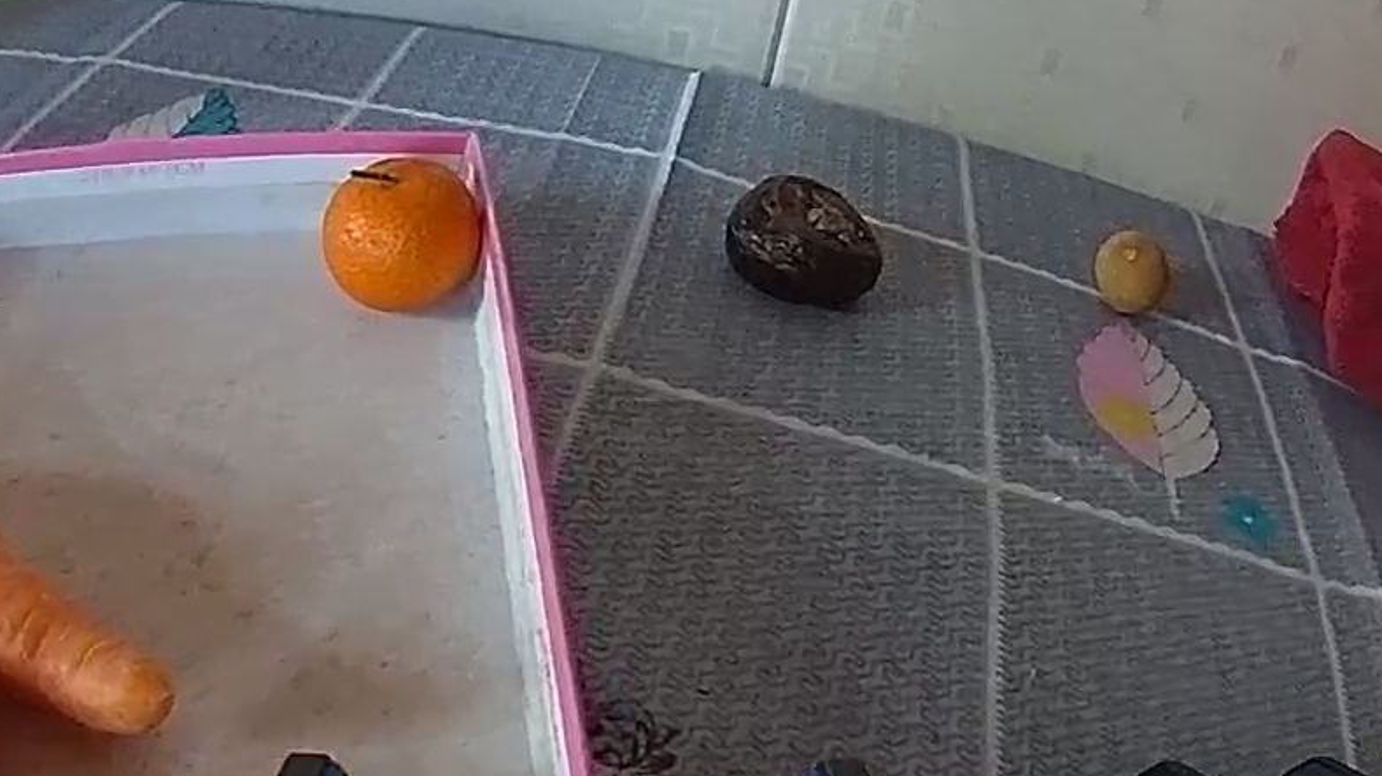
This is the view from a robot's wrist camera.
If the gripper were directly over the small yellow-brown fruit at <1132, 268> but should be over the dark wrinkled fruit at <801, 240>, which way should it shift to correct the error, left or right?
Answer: left
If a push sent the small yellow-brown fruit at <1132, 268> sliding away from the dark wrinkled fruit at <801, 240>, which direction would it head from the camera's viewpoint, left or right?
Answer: right
